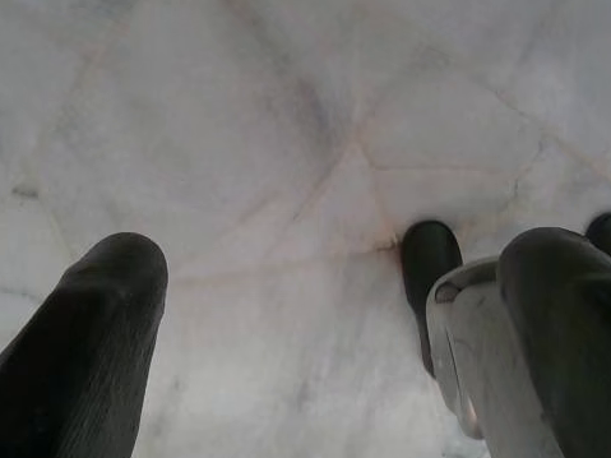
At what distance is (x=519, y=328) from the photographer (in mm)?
92

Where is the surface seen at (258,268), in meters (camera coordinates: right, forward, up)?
(-0.055, 0.604, -0.046)

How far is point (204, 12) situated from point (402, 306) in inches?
15.84

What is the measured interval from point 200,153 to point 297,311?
21.4 centimetres

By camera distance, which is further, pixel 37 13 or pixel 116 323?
pixel 37 13

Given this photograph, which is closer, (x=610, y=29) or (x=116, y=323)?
(x=116, y=323)

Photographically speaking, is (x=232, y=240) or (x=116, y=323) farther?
(x=232, y=240)

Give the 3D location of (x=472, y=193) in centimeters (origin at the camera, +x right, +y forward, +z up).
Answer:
(19.0, 59.4, 4.1)

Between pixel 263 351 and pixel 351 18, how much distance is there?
0.393 metres

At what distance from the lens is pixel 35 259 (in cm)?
60.9

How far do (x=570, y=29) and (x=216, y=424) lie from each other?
0.609 metres

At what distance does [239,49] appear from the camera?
58.4cm

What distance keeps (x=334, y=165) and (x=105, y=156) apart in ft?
0.869

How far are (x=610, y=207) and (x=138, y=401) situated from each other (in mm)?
635

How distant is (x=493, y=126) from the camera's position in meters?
0.589

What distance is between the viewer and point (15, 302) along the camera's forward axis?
61.4cm

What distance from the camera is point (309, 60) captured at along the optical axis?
1.917 feet

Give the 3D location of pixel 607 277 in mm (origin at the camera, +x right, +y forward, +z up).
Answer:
(45, 77, -7)

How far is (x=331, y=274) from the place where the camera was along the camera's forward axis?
0.603 meters

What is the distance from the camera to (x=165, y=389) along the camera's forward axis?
0.619m

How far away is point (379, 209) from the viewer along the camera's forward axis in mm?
597
